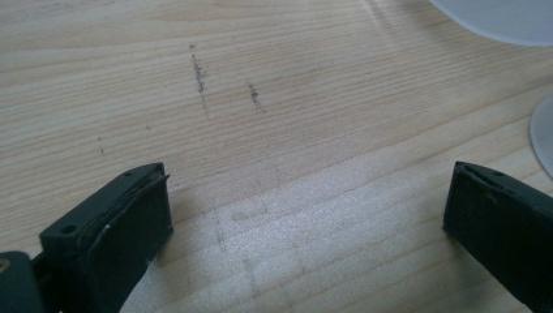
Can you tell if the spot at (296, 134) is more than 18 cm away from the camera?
No
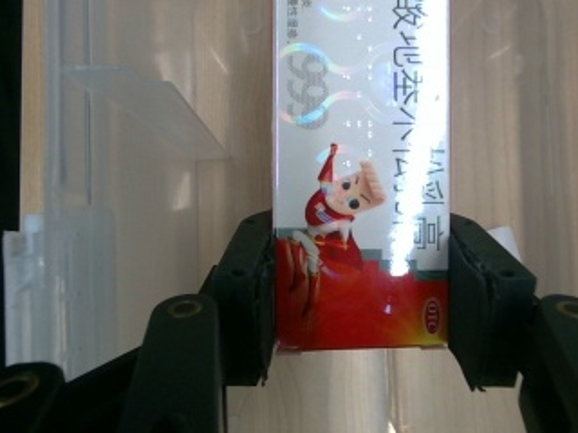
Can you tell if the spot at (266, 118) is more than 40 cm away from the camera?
No
